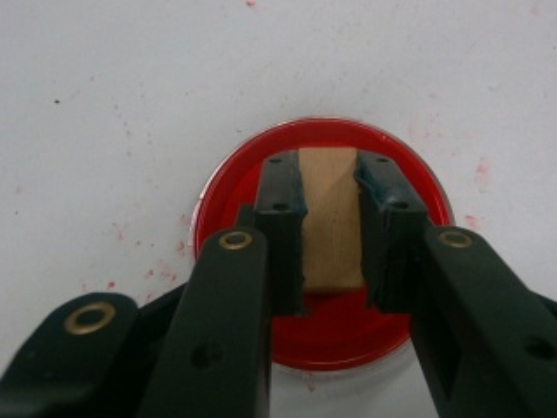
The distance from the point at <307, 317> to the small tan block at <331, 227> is 1.1 inches.
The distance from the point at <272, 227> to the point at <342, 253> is 1.0 inches.
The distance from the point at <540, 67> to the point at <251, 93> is 4.2 inches.
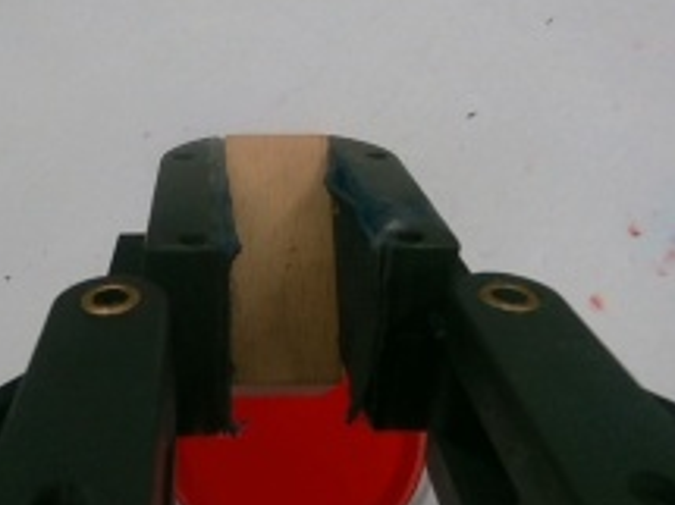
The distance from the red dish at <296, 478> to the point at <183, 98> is 6.1 inches.
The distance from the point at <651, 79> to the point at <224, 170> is 8.4 inches.
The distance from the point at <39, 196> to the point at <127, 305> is 7.7 inches.
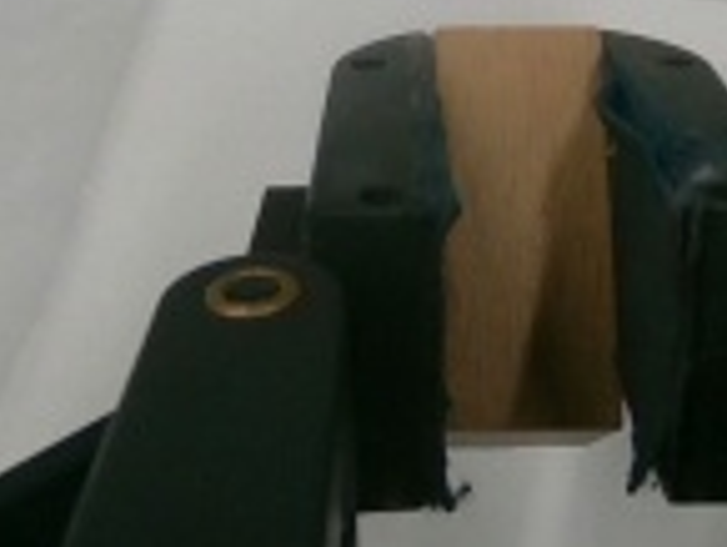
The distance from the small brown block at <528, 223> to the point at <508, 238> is 0.1 inches.
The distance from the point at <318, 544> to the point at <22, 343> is 4.3 inches.
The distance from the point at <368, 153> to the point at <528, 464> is 2.6 inches.
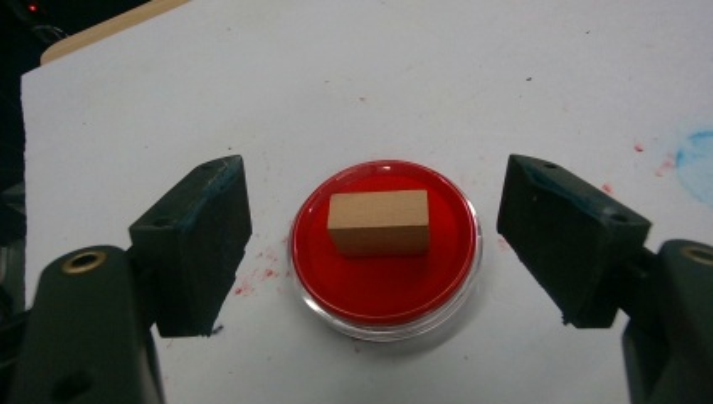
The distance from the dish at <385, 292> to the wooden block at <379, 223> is 1.1 inches.
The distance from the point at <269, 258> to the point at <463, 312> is 3.5 inches.
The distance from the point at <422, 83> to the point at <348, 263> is 5.1 inches.
